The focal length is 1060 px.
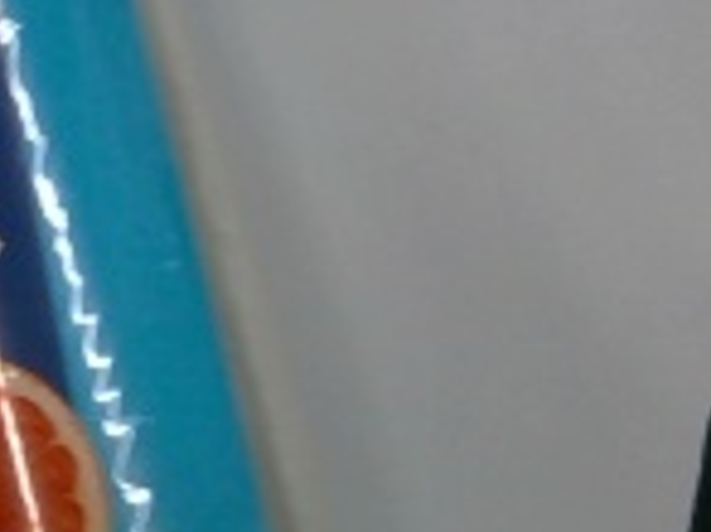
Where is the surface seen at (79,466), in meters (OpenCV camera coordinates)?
(-0.030, 0.022, 0.112)

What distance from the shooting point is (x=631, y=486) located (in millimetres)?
206

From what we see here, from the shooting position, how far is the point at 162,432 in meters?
0.118

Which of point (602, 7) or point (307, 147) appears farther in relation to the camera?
point (602, 7)

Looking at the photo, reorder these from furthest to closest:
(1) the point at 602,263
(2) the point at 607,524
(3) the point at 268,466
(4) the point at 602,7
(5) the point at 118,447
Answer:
(4) the point at 602,7
(1) the point at 602,263
(2) the point at 607,524
(3) the point at 268,466
(5) the point at 118,447

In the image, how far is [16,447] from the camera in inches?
4.33

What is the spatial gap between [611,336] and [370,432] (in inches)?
2.26

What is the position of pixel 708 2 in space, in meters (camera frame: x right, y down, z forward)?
(0.078, -0.059, 0.271)

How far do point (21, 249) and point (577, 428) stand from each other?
0.123 metres

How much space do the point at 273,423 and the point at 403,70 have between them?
3.30 inches

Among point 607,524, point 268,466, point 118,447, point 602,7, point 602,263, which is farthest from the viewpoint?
point 602,7

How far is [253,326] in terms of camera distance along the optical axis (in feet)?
0.619

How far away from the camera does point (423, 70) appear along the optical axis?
22.9cm

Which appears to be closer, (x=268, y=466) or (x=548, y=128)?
(x=268, y=466)

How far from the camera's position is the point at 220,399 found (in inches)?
4.98

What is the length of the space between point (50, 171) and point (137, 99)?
0.061 feet

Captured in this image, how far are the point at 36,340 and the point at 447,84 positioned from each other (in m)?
0.134

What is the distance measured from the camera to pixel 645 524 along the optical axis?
0.669ft

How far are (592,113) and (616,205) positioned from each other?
22 millimetres

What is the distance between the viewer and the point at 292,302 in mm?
194

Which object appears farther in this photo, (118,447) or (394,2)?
(394,2)

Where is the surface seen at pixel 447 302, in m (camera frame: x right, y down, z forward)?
(0.016, 0.007, 0.207)

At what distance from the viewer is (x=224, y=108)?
0.206 metres
